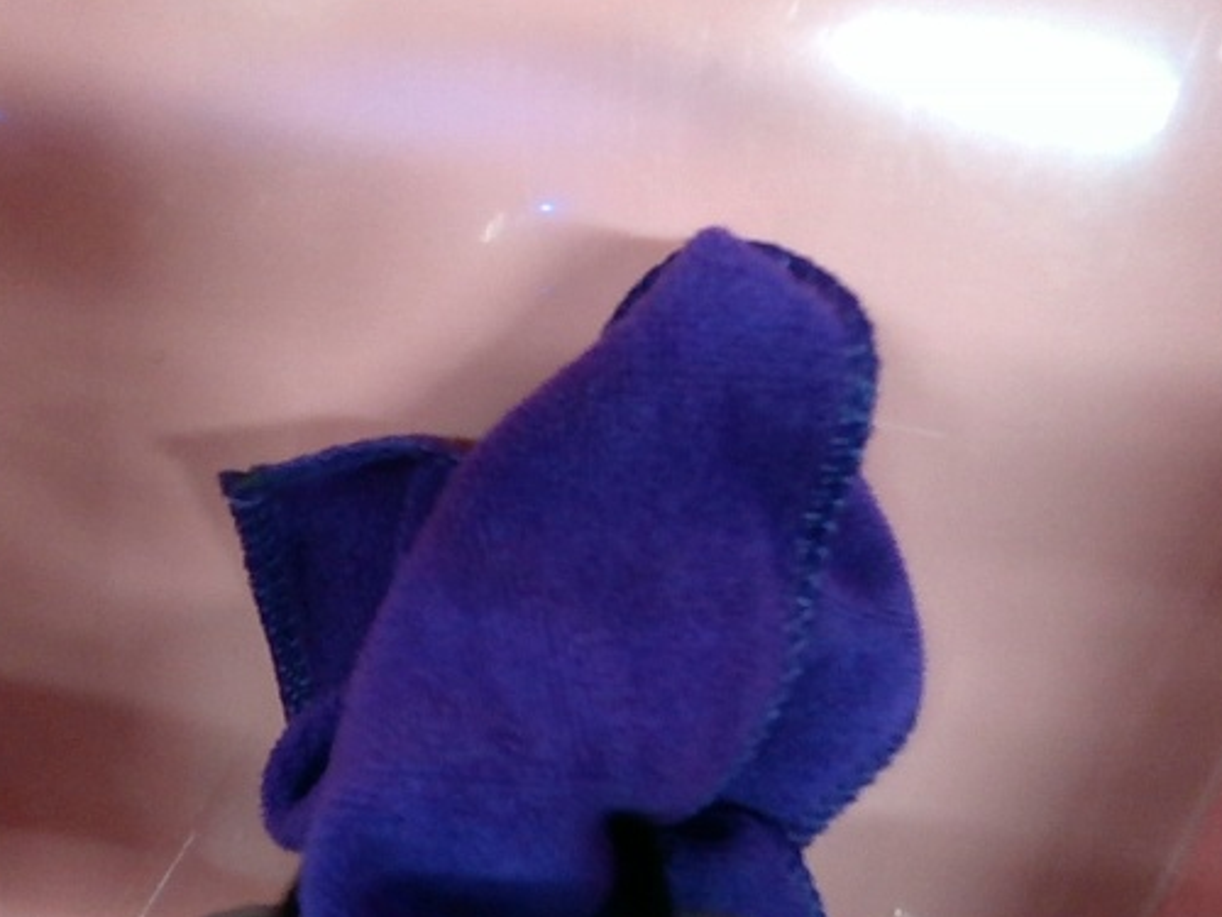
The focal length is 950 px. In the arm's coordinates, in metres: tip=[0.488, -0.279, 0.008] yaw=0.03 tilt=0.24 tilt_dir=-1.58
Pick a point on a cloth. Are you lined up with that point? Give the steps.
Cloth: pixel (634, 605)
Where the gripper would land: (501, 829)
Gap right in the image: about 0.020 m
Gap up in the image: about 0.064 m
Image right, in the arm's axes = (cos(yaw), sin(yaw)) = (cos(0.03), sin(0.03)) = (1.000, 0.030)
Image up, in the arm's axes = (-sin(yaw), cos(yaw)) = (-0.030, 1.000)
Move = gap right * image right + gap up * image up = 0.020 * (1.000, 0.030) + 0.064 * (-0.030, 1.000) = (0.018, 0.065) m
Goal = tip + move = (0.488, -0.279) + (0.018, 0.065) = (0.506, -0.214) m
Length of the move = sqrt(0.018^2 + 0.065^2) = 0.067 m
Lined up (within 0.02 m)? 0.067 >= 0.02, so no
